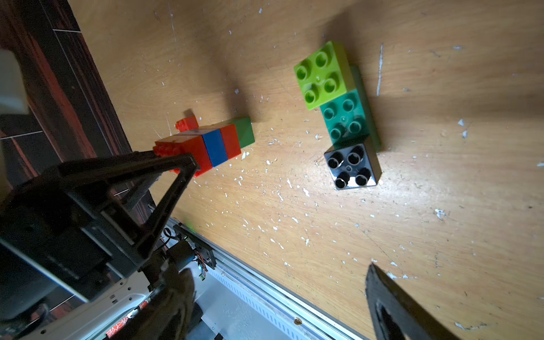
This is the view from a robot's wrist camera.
Teleop check — nudging the hand 10 centimetres forward, would it still be short of the lime brick located at column 322, row 72? Yes or no?
Answer:
no
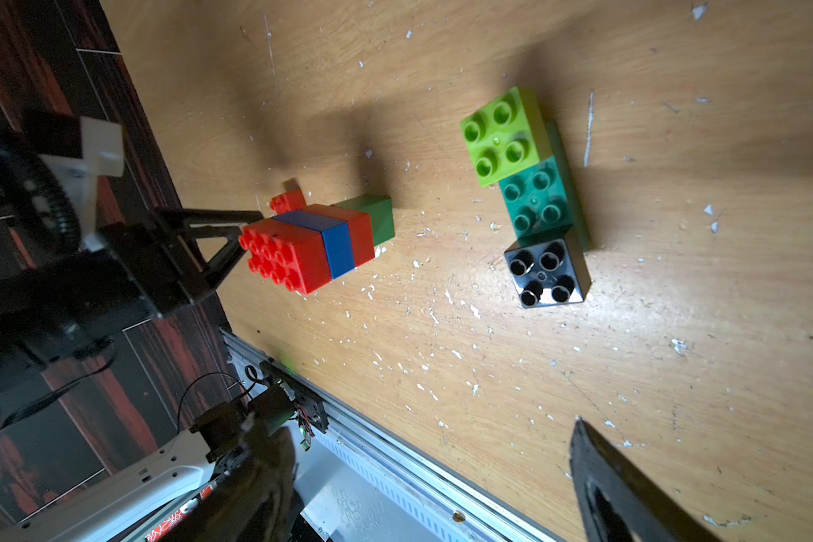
Teleop check — nudging the hand 10 centimetres forward, would it still be short of the lime brick located at column 503, row 131? Yes or no?
Answer:
no
